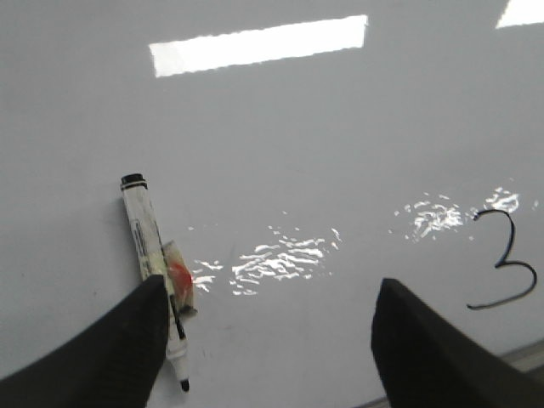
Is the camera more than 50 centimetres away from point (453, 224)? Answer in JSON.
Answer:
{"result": false}
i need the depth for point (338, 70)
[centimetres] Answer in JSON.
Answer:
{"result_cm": 33.0}
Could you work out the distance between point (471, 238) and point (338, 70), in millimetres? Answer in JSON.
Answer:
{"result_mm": 170}
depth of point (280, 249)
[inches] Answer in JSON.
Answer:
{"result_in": 11.8}
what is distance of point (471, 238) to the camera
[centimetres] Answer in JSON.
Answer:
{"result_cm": 33.6}
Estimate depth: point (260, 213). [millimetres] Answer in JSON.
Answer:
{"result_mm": 300}
